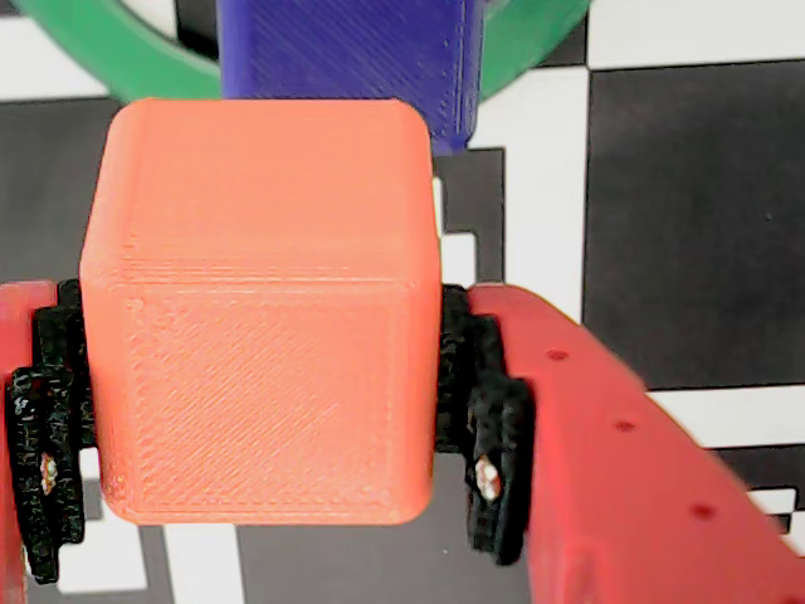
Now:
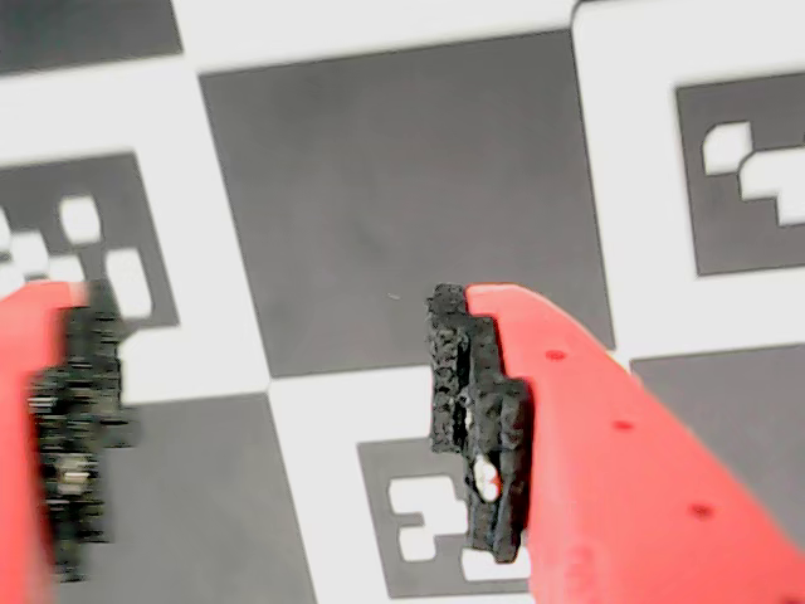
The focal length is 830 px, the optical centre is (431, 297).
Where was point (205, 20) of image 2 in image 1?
out of view
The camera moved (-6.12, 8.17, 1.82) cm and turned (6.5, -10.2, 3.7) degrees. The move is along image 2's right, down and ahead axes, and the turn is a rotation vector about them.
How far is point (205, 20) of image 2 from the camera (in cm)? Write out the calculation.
In image 1: out of view, so can't triangulate
Depth: about 21.1 cm
